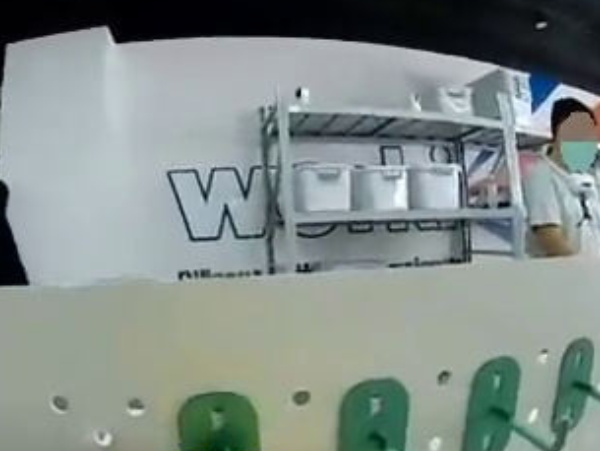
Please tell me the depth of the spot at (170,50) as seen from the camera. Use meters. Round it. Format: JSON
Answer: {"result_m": 2.6}
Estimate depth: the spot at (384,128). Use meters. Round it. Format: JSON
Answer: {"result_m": 2.6}
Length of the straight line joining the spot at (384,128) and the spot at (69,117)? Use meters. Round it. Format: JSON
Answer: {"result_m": 2.0}
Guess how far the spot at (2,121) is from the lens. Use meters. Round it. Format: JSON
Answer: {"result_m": 2.2}
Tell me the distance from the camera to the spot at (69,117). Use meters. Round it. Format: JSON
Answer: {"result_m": 2.3}
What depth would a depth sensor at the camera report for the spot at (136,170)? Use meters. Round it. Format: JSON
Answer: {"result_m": 2.5}
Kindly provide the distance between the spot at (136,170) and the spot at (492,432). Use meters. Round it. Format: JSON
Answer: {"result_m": 2.6}
